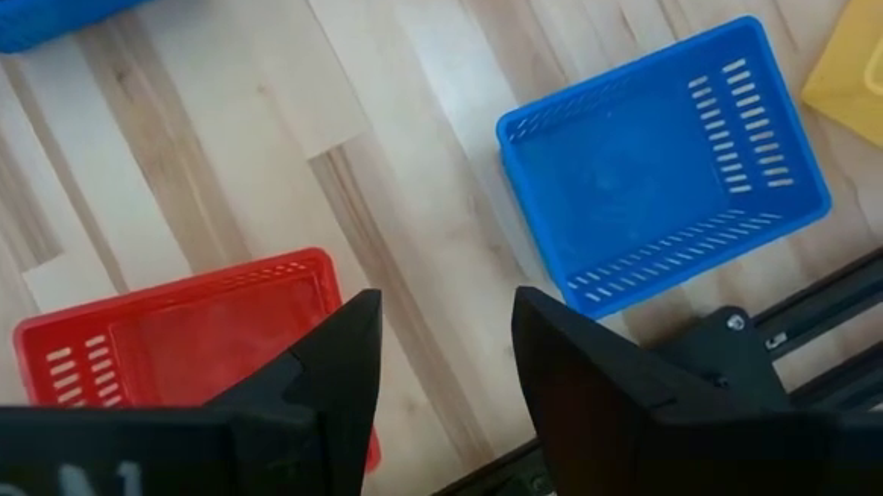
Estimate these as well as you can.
Is the yellow basket seen at [844, 87] inside 0.5 m of the manipulator's finger tips? Yes or no?
Answer:
Yes.
How far is the red basket seen at [152, 346] from me, looking through this camera, in metres?
Answer:
~0.293 m.
How far apart sideways are the gripper tips and the red basket seen at [152, 346], and in what direction, in metres?
Answer:
Left: 0.161 m.
For the red basket seen at [152, 346], give the up-or-down offset from the gripper's boresight in the wrist image. Measure in metres.
Answer:
Down: 0.115 m.
